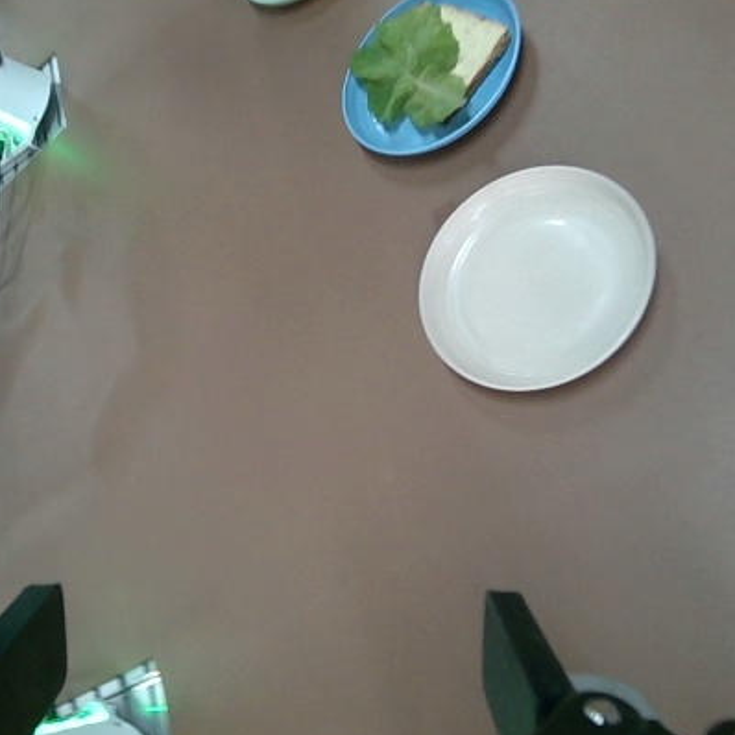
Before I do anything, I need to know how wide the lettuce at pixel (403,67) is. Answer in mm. 101 millimeters.
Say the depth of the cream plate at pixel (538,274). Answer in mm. 610 millimeters.
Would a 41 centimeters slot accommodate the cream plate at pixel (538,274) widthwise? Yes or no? Yes.
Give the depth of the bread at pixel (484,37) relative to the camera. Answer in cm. 69.9 centimeters.
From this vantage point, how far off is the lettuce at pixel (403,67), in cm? 72.6 centimeters.
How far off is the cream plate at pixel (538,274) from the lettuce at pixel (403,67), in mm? 272 millimeters.
